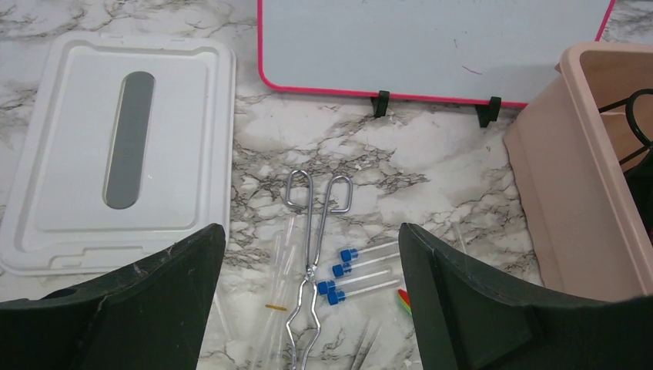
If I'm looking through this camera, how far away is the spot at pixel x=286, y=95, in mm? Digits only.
431
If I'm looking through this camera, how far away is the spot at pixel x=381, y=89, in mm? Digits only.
418
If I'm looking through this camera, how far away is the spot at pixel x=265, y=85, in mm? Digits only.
431
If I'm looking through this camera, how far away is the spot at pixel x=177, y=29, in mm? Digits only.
442
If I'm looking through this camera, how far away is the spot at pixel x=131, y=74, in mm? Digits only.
394
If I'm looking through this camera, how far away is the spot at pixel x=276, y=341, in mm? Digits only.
332
